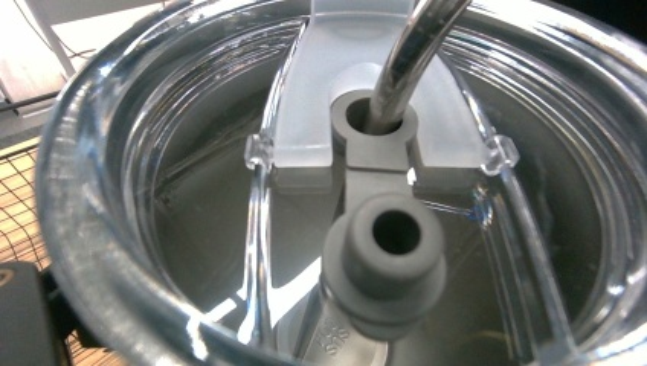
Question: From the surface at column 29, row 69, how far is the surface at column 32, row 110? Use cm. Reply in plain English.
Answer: Measured in 3D, the distance from the surface at column 29, row 69 to the surface at column 32, row 110 is 37 centimetres.

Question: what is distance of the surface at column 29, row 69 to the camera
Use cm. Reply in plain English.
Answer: The range from the camera to the surface at column 29, row 69 is 166 centimetres.

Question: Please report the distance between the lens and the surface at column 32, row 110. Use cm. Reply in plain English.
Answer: The surface at column 32, row 110 sits 147 centimetres from the camera.

